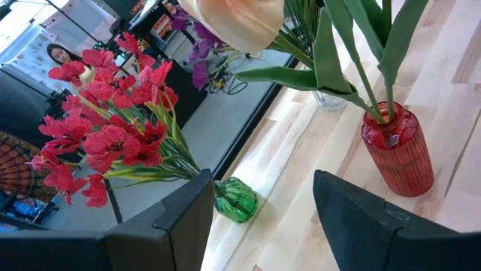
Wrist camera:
[request] Would a small rightward step of the gripper, as seen by the wrist camera, shrink its side-to-side gap to the red vase near (394, 141)? Format: JSON
[reply] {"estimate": "yes"}
[request] After mirroring the image left-to-right, would the green vase near (236, 196) sit to the left or right of the red vase near (394, 141)? Format: JSON
[reply] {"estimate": "right"}
[request] Which of the red vase near (394, 141) or the green vase near (236, 196) could a straight wire from the camera reach only using the longer length? Format: JSON
[reply] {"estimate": "the green vase"}
[request] Which would a tape measure from the camera show a bigger reading for, the green vase near (236, 196) or the red vase near (394, 141)? Format: JSON
[reply] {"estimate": "the green vase"}
